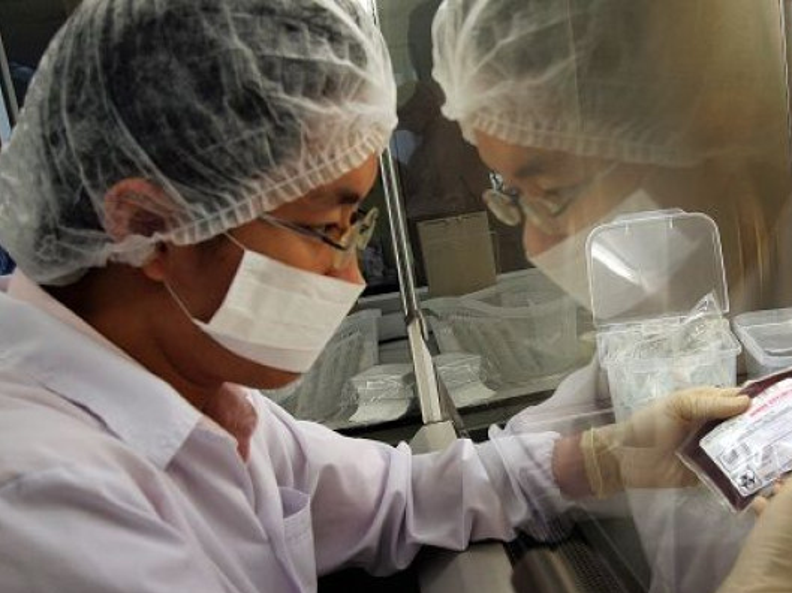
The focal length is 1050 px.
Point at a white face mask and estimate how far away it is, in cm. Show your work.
Location: (277, 312)
Endpoints: (186, 313), (352, 307)
Span in the image = √((352 − 186)² + (313 − 307)²) = 166 px
Physical span ≈ 11.5 cm
Depth = focal length × physical span / span in the image = 1050 × 11.5 / 166 = 72.7 cm
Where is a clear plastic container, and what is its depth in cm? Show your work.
Location: (658, 304)
Endpoints: (653, 211), (663, 396)
Span in the image = √((663 − 653)² + (396 − 211)²) = 185 px
Physical span ≈ 19.2 cm
Depth = focal length × physical span / span in the image = 1050 × 19.2 / 185 = 109.0 cm
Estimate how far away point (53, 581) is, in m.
0.578
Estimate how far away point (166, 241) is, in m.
0.704
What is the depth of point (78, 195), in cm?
69.8
